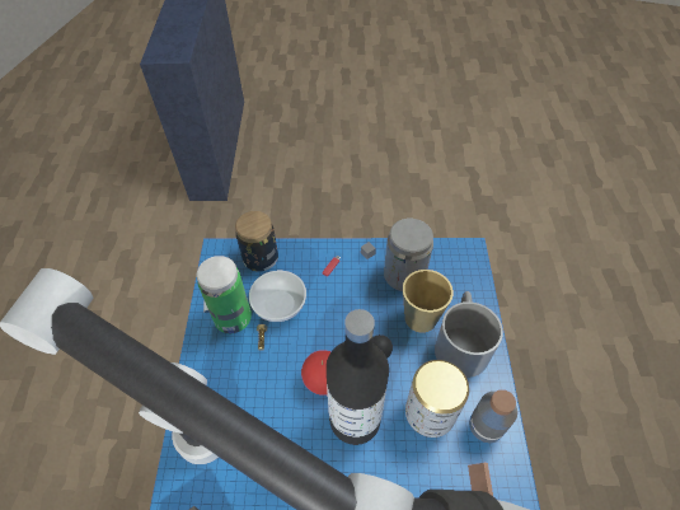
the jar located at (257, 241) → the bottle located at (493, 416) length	44.3 centimeters
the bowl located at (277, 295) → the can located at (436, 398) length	33.7 centimeters
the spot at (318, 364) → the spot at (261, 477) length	32.4 centimeters
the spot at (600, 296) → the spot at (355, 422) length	157.7 centimeters
